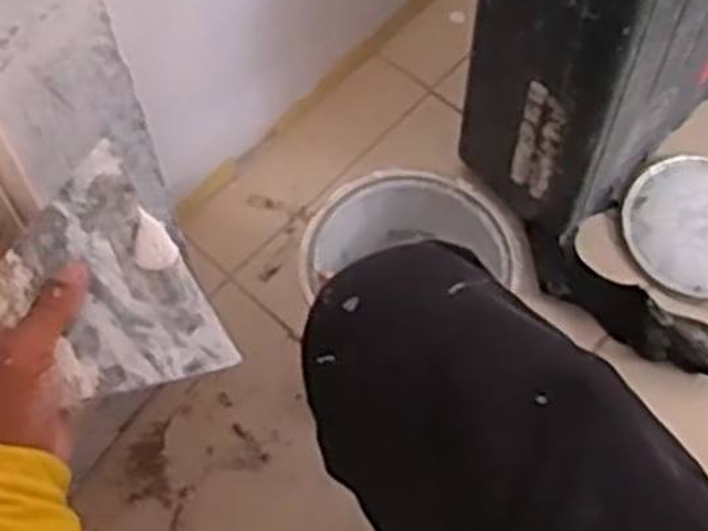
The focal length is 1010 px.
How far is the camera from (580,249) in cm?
104.6

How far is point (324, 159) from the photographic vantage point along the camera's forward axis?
1.094 meters

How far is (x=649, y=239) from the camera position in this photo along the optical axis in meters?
1.029

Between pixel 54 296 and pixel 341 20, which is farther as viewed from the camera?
pixel 341 20

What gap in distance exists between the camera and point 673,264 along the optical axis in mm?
1018

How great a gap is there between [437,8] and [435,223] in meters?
0.398

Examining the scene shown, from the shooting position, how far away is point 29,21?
52.7 cm

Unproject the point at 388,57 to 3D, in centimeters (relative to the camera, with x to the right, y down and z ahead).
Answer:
(4.0, -24.6, 116.8)

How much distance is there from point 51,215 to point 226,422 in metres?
0.435

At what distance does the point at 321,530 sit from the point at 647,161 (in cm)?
50.5

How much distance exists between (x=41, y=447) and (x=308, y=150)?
0.633 metres

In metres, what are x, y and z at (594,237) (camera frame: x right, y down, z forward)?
(0.245, -0.031, 1.046)

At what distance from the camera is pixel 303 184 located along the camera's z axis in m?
1.076

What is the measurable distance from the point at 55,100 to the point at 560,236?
0.579 meters

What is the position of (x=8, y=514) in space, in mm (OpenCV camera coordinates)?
(-168, 120, 496)

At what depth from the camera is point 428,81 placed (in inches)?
45.10

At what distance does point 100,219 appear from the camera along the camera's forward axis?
0.567 m

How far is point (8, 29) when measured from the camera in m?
0.516

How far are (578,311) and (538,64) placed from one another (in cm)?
27.0
